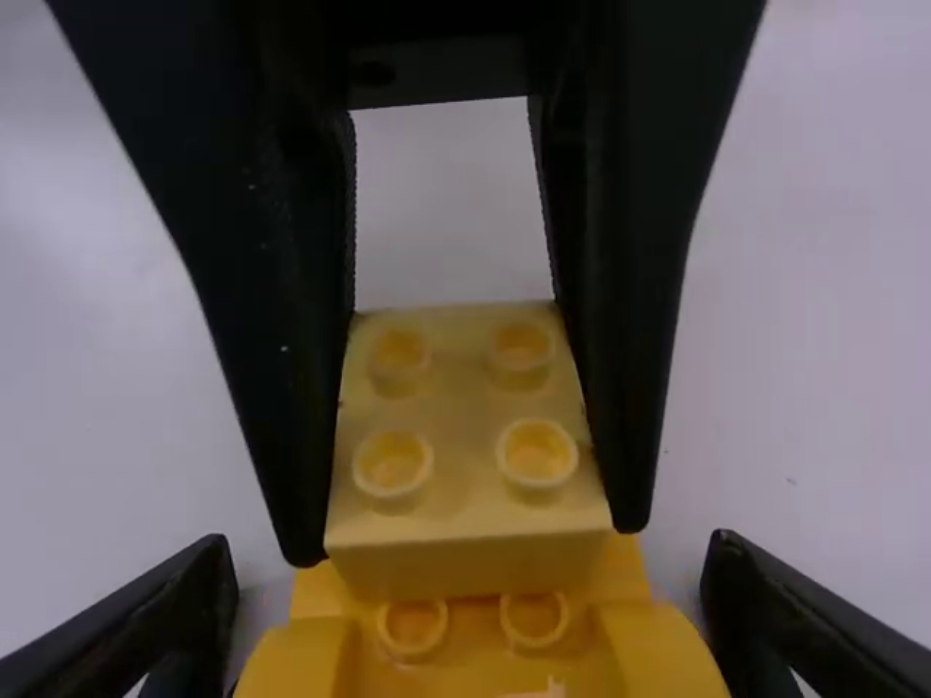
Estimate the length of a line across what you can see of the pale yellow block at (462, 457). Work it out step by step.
Physical span ≈ 4.2 cm
Edges: (454, 306), (471, 594)
Apparent span = √((471 − 454)² + (594 − 306)²) = 289 px
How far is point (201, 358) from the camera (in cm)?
13.9
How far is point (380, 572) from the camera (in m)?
0.07
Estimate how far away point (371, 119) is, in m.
0.22
